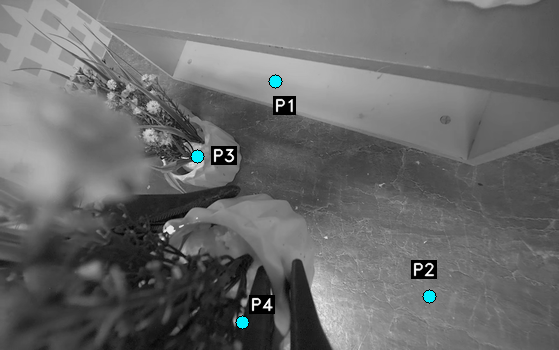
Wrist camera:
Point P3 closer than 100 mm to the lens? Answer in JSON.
{"estimate": false}

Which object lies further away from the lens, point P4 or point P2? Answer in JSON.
{"estimate": "point P2"}

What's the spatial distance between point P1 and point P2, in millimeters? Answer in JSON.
{"estimate_mm": 326}

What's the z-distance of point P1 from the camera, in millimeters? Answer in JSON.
{"estimate_mm": 314}

